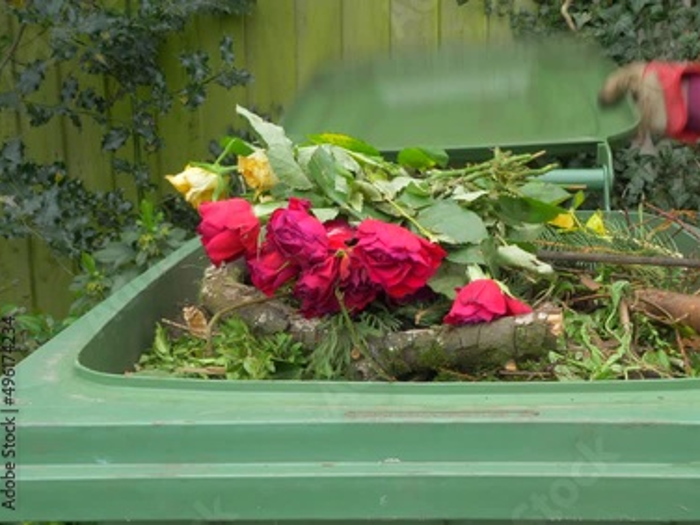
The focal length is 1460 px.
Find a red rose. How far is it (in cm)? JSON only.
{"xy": [397, 257], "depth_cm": 147.0}
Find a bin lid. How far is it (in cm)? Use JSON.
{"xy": [466, 101], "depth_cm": 190.3}
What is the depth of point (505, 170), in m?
1.72
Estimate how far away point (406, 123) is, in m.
2.09
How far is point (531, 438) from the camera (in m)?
1.27
